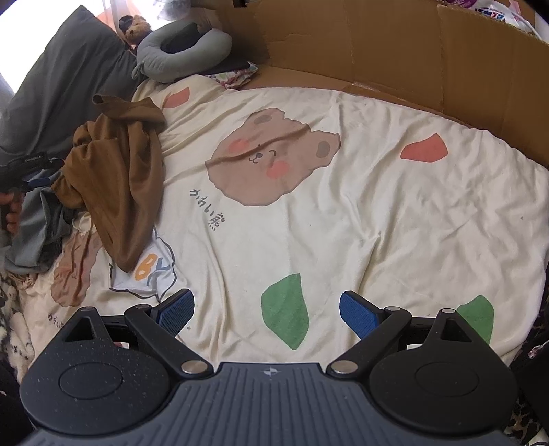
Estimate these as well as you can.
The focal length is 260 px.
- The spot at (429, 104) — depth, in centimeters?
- About 35.9 centimeters.
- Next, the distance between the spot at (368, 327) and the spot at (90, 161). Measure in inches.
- Looks like 22.3 inches.
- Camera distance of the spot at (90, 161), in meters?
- Depth: 0.420 meters.
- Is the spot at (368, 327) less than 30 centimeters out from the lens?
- Yes.
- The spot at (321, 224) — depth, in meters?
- 0.297 meters from the camera.
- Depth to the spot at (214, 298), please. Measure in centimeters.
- That's 28.7 centimeters.
